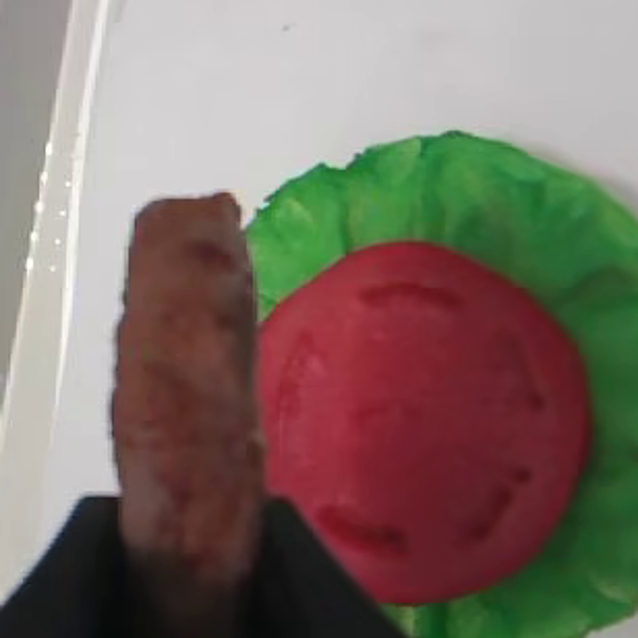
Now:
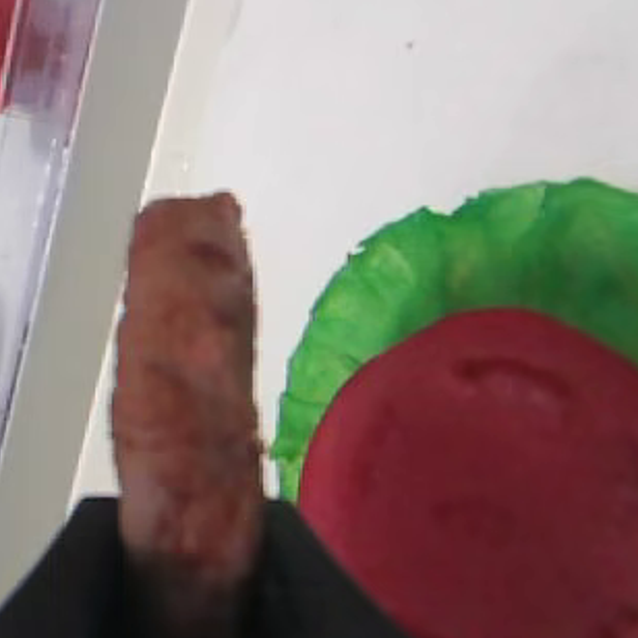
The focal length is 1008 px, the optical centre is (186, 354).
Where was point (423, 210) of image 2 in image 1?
[321, 166]
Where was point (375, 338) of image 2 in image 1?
[286, 279]
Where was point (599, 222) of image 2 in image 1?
[467, 165]
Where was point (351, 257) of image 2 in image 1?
[259, 212]
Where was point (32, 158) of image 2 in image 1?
out of view
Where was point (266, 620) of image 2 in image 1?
on the gripper
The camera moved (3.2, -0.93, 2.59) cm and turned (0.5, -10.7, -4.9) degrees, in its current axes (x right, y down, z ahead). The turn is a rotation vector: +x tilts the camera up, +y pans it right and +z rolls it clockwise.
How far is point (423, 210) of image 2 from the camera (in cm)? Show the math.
Match in image 1: (321, 166)
Lens distortion: small
Corrected for the turn = (321, 166) rotated by (-0.5, 10.7, 4.9) degrees = (536, 188)
Disparity in x = 536 - 423 = 113 px
Pixels from centre = 536 - 186 = 350 px
Depth = (focal length * move right - pixels from centre * move ahead) / disparity = (1008 * 3.2 - 350 * 2.59) / 113 = (3225.6 - 906.5) / 113 = 2319.1 / 113 = 20.5 cm
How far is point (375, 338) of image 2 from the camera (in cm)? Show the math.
Match in image 1: (286, 279)
Lens distortion: small
Corrected for the turn = (286, 279) rotated by (-0.5, 10.7, 4.9) degrees = (488, 303)
Disparity in x = 488 - 375 = 113 px
Pixels from centre = 488 - 186 = 302 px
Depth = (focal length * move right - pixels from centre * move ahead) / disparity = (1008 * 3.2 - 302 * 2.59) / 113 = (3225.6 - 782.18) / 113 = 2443.42 / 113 = 21.6 cm
